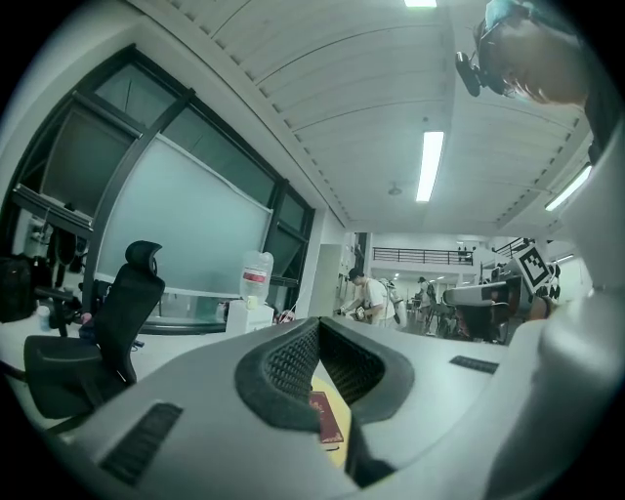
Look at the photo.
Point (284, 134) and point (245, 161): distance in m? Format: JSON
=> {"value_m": 0.61}
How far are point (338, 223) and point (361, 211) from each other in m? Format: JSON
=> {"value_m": 0.61}
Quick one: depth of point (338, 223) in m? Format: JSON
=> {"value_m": 3.45}
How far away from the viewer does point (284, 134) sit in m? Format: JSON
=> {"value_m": 1.55}
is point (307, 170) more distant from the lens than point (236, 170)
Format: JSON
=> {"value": true}
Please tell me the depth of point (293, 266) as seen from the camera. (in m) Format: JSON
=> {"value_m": 2.68}
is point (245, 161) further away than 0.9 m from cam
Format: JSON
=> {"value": true}
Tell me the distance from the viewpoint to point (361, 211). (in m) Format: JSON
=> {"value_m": 3.23}
